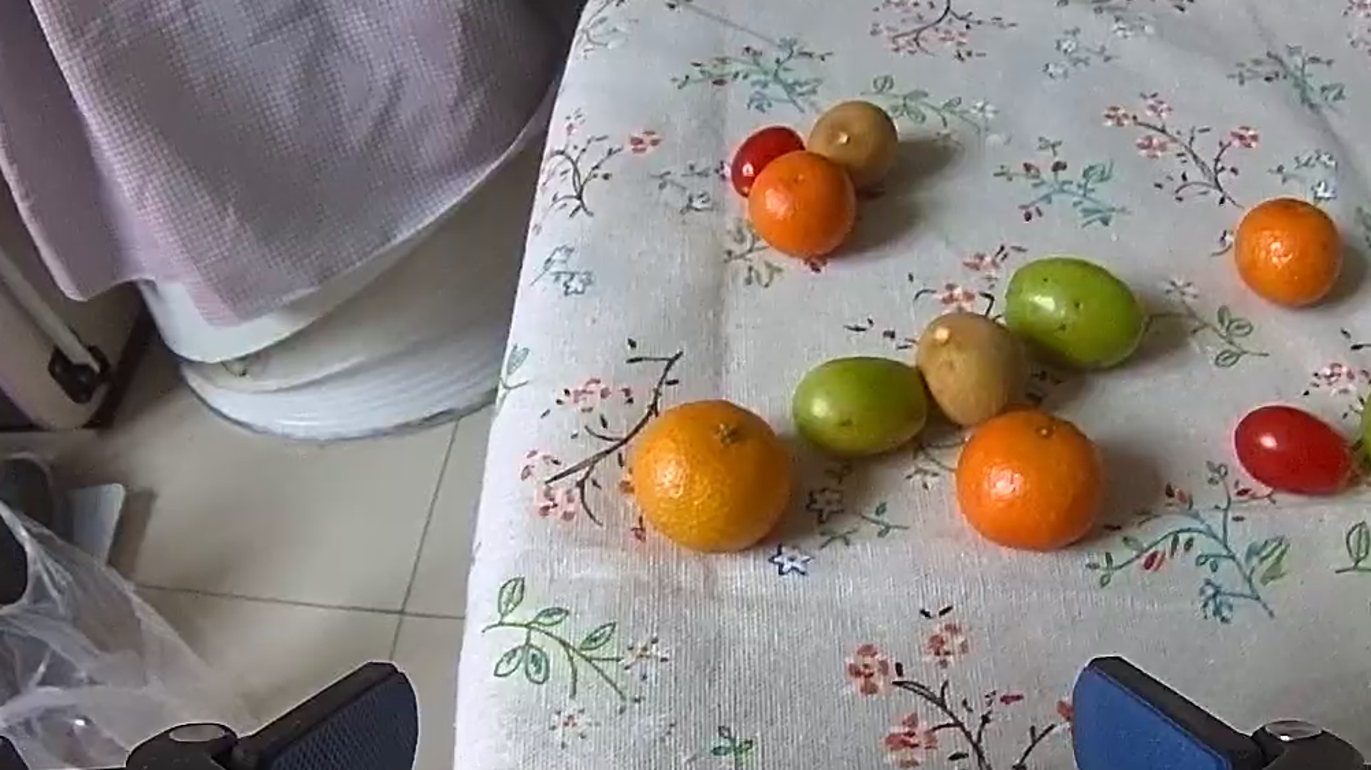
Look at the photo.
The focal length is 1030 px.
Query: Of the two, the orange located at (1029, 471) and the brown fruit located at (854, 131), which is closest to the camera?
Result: Should be the orange.
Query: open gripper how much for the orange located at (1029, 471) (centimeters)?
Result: Roughly 3.2 centimeters.
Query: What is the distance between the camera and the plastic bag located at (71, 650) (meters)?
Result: About 0.445 meters.
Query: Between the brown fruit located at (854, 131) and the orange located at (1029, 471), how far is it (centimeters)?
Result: It's about 12.7 centimeters.
